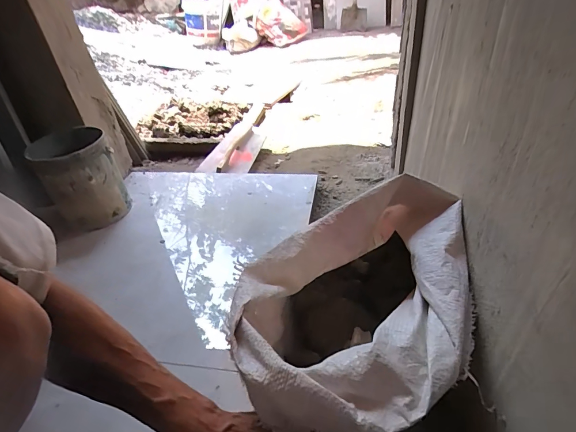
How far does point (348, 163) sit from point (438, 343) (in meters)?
0.909

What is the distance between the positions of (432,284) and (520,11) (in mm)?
302

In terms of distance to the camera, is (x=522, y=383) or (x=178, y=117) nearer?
(x=522, y=383)

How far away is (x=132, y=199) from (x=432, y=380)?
0.893 metres

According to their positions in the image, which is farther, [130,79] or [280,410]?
[130,79]

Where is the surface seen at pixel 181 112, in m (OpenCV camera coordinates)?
(-0.457, -0.442, 1.542)

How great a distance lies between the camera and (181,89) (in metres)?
2.267

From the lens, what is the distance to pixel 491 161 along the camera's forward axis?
405 millimetres

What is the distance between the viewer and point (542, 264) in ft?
0.974

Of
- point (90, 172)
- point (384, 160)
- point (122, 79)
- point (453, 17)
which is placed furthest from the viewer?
point (122, 79)

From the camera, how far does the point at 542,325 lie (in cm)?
29.6

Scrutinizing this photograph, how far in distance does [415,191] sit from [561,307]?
0.288 meters

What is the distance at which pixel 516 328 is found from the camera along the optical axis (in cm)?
34.0

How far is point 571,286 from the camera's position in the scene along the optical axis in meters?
0.260

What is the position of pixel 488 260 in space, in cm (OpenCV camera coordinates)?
(22.5, 5.0, 40.6)

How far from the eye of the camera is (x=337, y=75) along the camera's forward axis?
2.563m

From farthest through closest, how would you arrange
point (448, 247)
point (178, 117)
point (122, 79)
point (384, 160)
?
point (122, 79), point (178, 117), point (384, 160), point (448, 247)

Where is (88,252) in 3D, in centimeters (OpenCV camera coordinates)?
(-46.3, 8.4, 83.9)

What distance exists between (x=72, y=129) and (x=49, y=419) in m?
0.675

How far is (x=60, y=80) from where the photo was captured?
87.6cm

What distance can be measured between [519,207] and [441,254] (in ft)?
0.440

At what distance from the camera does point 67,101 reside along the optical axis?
0.896 metres

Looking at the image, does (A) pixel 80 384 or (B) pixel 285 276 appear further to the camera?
(B) pixel 285 276
